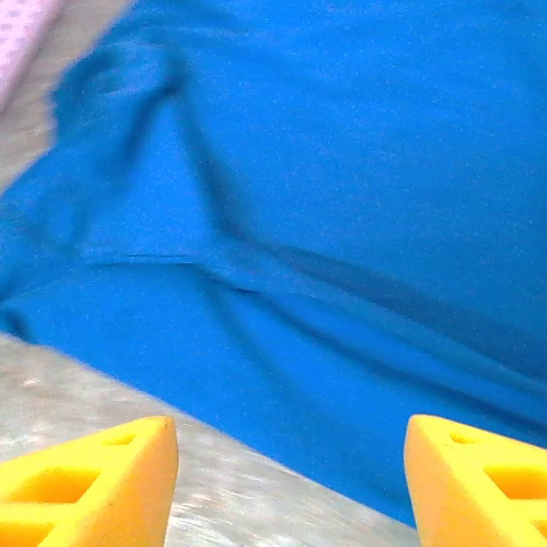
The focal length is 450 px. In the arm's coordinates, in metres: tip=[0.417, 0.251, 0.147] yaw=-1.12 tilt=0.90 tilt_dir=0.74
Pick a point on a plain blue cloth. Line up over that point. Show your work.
Plain blue cloth: pixel (321, 222)
Going straight down, the gripper lands at: (382, 446)
Offset right in the image ≈ -0.024 m
Offset up in the image ≈ 0.117 m
Image right, in the arm's axes = (cos(yaw), sin(yaw)) = (cos(-1.12), sin(-1.12)) = (0.436, -0.900)
Image up, in the arm's axes = (-sin(yaw), cos(yaw)) = (0.900, 0.436)
Move = offset right × image right + offset up × image up = -0.024 × (0.436, -0.900) + 0.117 × (0.900, 0.436) = (0.095, 0.073) m
Goal = tip + move = (0.417, 0.251) + (0.095, 0.073) = (0.512, 0.324) m
Distance to move = √(0.095² + 0.073²) = 0.120 m
Lined up before the move (within 0.02 m)? 0.120 ≥ 0.02, so no
